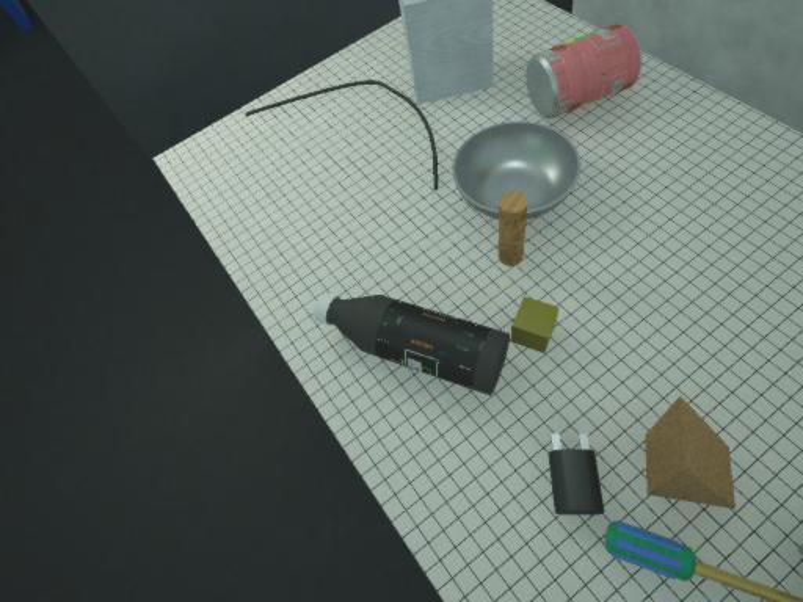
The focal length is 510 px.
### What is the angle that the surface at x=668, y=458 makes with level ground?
approx. 90 degrees

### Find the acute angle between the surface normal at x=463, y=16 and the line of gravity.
approx. 90 degrees

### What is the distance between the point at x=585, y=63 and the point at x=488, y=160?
approx. 0.146 metres

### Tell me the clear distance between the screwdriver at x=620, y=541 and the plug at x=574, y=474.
approx. 0.008 metres

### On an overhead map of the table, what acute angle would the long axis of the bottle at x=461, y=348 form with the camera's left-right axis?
approx. 24 degrees

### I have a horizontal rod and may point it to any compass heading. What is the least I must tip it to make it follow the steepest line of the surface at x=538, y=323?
approx. 1 degree

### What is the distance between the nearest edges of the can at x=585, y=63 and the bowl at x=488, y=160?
approx. 0.040 metres

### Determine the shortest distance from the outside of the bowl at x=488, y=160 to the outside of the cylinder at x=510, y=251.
approx. 0.008 metres

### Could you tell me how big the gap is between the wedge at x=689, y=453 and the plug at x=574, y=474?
approx. 0.036 metres

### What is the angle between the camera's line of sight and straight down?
approx. 32 degrees

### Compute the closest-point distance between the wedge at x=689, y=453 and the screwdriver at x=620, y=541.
approx. 0.029 metres

